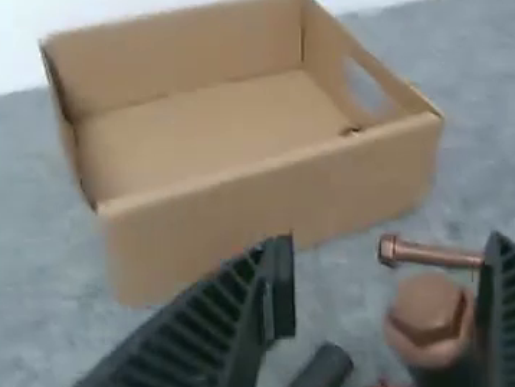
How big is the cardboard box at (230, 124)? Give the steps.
Real size ≈ 20.6 cm
Edges: (76, 179), (385, 69)
Apparent size = sqrt((385 - 76)^2 + (179 - 69)^2) = 328 px
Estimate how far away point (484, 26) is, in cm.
60.0
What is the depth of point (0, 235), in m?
0.37
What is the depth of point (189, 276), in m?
0.34
